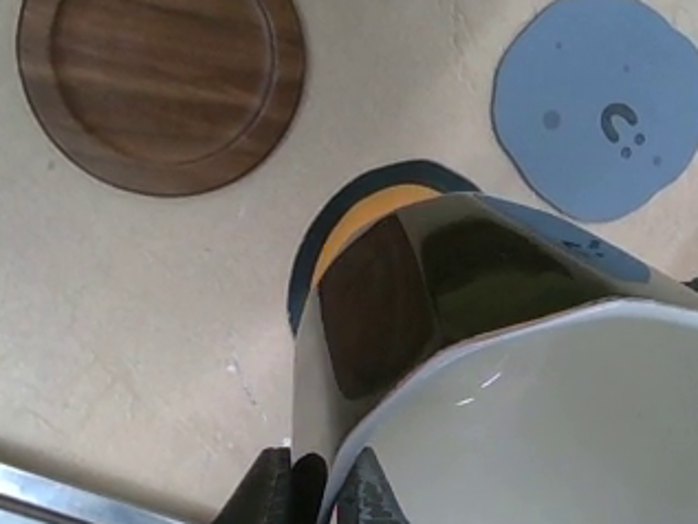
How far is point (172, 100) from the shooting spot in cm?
28.3

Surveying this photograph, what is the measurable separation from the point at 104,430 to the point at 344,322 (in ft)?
0.562

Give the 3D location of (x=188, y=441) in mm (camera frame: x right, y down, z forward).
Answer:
(-57, 64, 302)

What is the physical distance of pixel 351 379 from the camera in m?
0.130

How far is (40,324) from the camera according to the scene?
0.285m

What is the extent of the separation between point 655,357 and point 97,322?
200mm

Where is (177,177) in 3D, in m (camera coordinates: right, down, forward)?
(-0.056, -0.027, 0.286)

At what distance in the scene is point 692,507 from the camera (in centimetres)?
15.2

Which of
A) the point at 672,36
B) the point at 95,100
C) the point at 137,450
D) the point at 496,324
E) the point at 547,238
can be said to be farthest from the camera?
the point at 672,36

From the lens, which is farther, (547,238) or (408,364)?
(547,238)

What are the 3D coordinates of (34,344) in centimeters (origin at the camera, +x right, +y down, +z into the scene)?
(-10.5, 2.8, 28.6)

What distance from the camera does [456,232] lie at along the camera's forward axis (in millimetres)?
163

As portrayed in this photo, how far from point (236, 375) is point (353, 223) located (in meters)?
0.068

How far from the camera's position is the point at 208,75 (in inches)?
11.21

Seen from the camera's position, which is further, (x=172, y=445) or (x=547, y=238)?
(x=172, y=445)

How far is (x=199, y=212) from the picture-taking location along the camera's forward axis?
294mm

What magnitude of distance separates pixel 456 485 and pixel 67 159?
177 millimetres

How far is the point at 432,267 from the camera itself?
148mm

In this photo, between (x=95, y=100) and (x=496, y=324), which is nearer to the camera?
(x=496, y=324)

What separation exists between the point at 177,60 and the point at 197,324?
88mm

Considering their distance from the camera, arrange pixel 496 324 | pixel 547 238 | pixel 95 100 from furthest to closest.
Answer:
pixel 95 100 > pixel 547 238 > pixel 496 324

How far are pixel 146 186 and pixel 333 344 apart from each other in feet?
0.502

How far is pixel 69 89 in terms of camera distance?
0.275m
